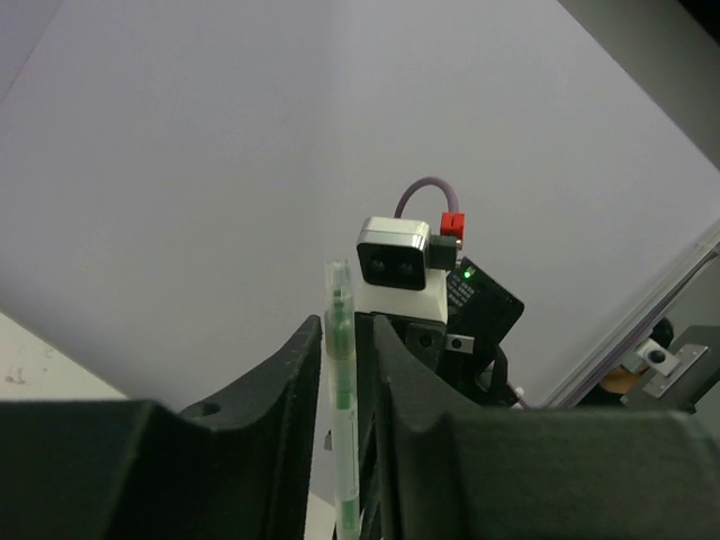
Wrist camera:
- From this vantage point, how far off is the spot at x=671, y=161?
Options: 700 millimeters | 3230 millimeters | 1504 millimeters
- 700 millimeters
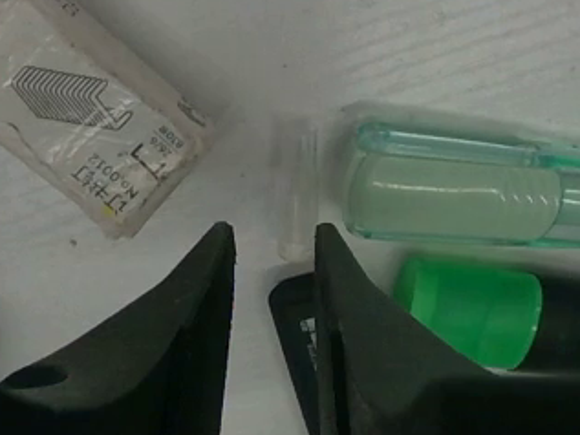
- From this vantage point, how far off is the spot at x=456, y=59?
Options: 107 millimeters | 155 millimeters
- 155 millimeters
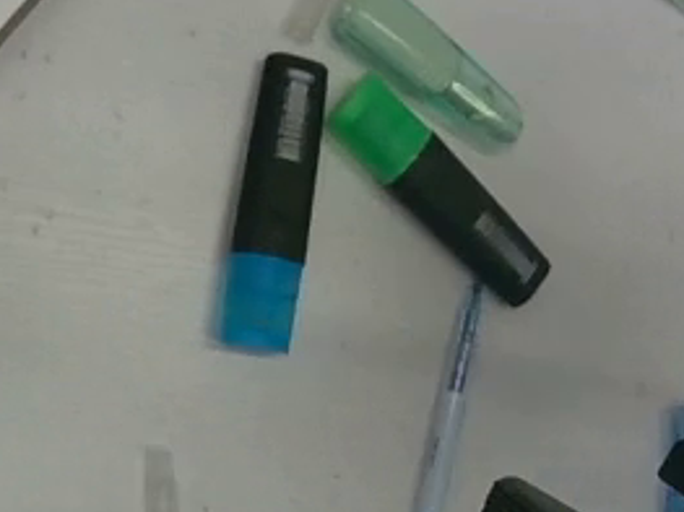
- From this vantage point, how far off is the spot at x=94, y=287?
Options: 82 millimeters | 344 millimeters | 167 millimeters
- 344 millimeters
